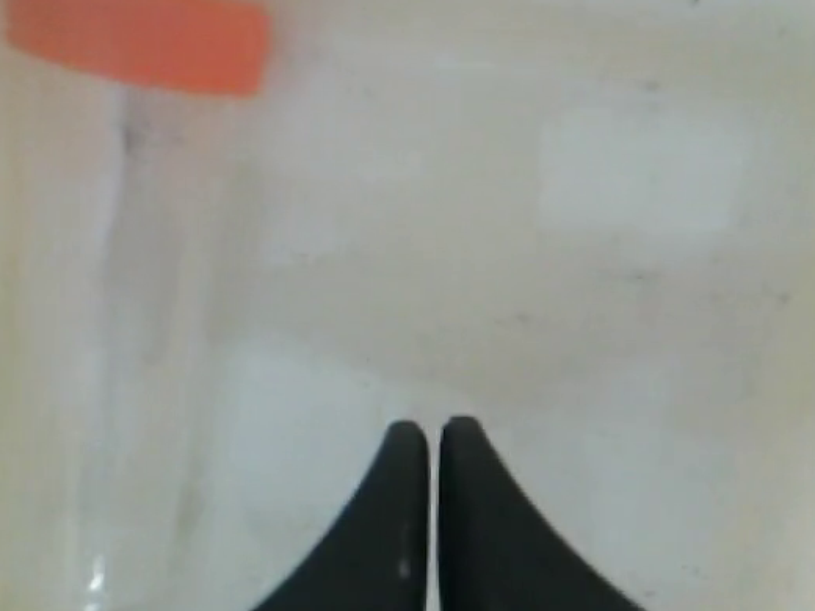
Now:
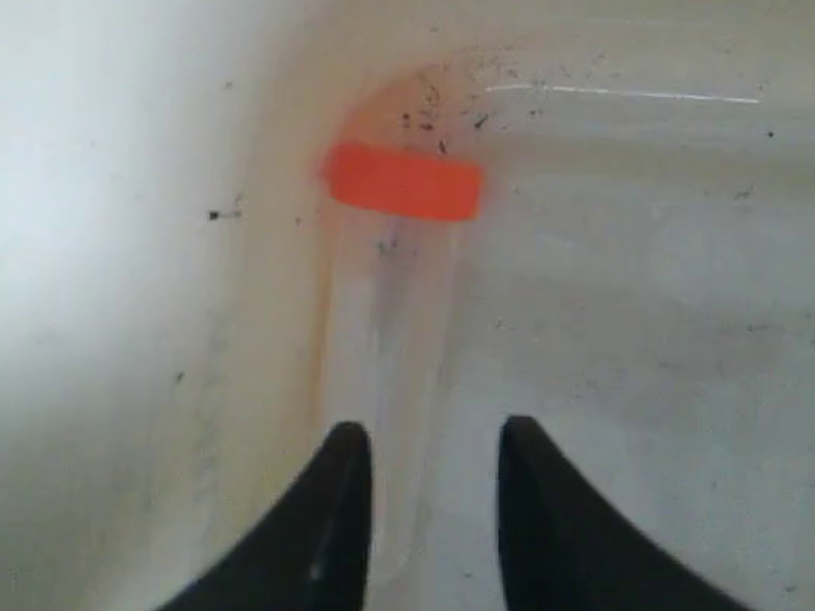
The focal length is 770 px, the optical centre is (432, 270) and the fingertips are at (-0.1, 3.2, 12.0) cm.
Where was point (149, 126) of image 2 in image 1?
out of view
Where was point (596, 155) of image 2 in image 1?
[453, 8]
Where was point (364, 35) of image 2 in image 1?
out of view
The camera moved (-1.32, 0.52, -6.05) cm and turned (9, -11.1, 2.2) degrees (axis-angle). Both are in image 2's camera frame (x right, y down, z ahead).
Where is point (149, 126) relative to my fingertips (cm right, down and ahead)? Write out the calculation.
Match in image 1: out of view, so can't triangulate
Depth ≈ 11.3 cm
Right of the camera = (x - centre x) * depth / focal length = (149 - 432) * 11.3 / 770 = -4.2 cm
Down from the camera = (y - centre y) * depth / focal length = (126 - 270) * 11.3 / 770 = -2.1 cm
Offset = (right, down, depth) - fingertips = (-4.2, -2.1, 11.3) - (-0.1, 3.2, 12.0) = (-4.1, -5.3, -0.7) cm
Is that point where the fingertips would close? no
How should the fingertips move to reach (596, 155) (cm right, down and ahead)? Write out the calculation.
Match in image 1: (453, 8)
Lens distortion: small
Corrected for the turn = (453, 8) rotated by (-9, 11.1, -2.2) degrees = (594, 130)
Shift in y = 130 - 155 = -25 px
Pixels from centre = 130 - 270 = -140 px
Depth = (focal length * move down - pixels from centre * move ahead) / shift = (770 * 0.52 - (-140) * (-6.05)) / (-25) = (400.4 - 847) / (-25) = -446.6 / (-25) = 17.9 cm
Right of the camera = (x - centre x) * depth / focal length = (596 - 432) * 17.9 / 770 = 3.8 cm
Down from the camera = (y - centre y) * depth / focal length = (155 - 270) * 17.9 / 770 = -2.7 cm
Offset = (right, down, depth) - fingertips = (3.8, -2.7, 17.9) - (-0.1, 3.2, 12.0) = (3.9, -5.9, 5.9) cm
Is that point where the fingertips would close? no
